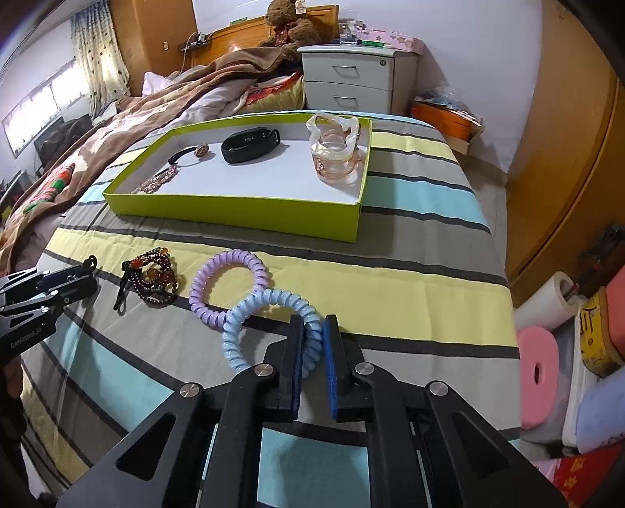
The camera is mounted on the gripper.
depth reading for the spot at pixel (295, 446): 9 centimetres
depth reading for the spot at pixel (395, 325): 12 centimetres
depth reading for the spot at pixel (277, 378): 8 centimetres
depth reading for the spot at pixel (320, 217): 15 centimetres
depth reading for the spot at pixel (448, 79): 79 centimetres
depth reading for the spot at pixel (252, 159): 23 centimetres
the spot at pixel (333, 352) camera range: 9 centimetres
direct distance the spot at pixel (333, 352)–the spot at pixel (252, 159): 21 centimetres
